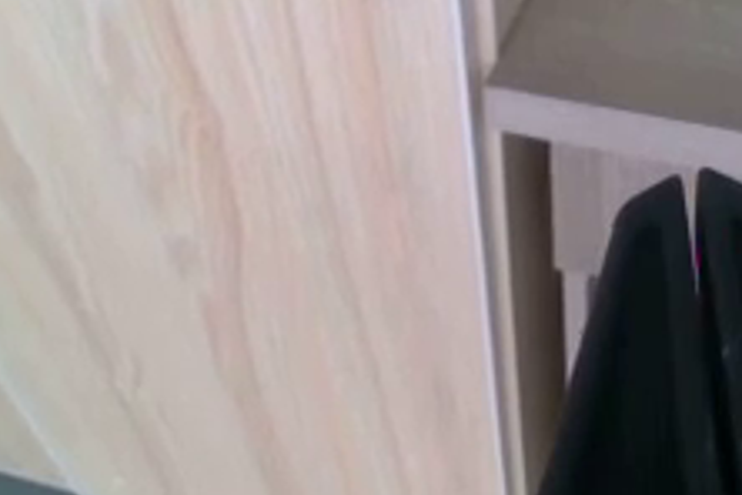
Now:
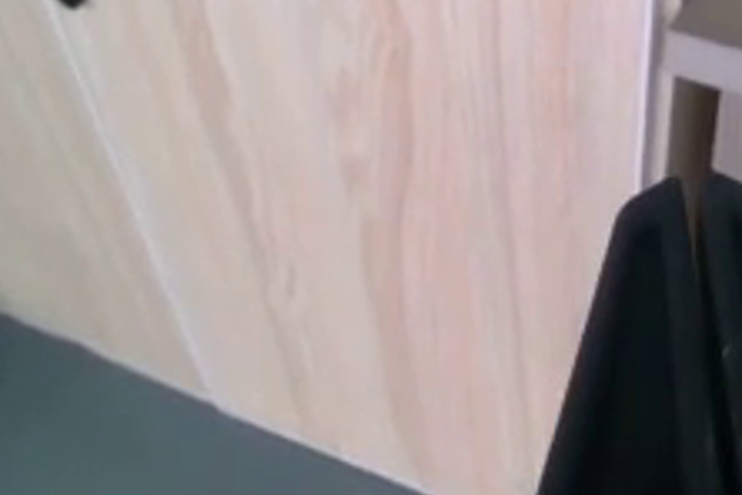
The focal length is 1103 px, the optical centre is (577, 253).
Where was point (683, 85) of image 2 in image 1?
[511, 139]
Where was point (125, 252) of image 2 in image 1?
out of view
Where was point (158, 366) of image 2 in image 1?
[11, 464]
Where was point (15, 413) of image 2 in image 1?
out of view
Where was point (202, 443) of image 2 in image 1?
out of view
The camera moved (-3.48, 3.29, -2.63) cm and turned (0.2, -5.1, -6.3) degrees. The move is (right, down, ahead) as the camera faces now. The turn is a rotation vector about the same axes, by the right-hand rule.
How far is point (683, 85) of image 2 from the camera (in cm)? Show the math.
Same point in image 1: (511, 139)
Lens distortion: small
Corrected for the turn = (511, 139) rotated by (-0.2, 5.1, 6.3) degrees = (622, 142)
Shift in x = 622 - 683 = -61 px
Pixels from centre = 622 - 577 = 45 px
Depth = (focal length · move right - pixels from centre · move ahead) / shift = (1103 · (-3.48) - 45 · (-2.63)) / (-61) = (-3838.44 - (-118.35)) / (-61) = -3720.09 / (-61) = 61.0 cm
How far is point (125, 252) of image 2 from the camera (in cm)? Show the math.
Same point in image 1: out of view, so can't triangulate
Depth by eye ≈ 91.1 cm
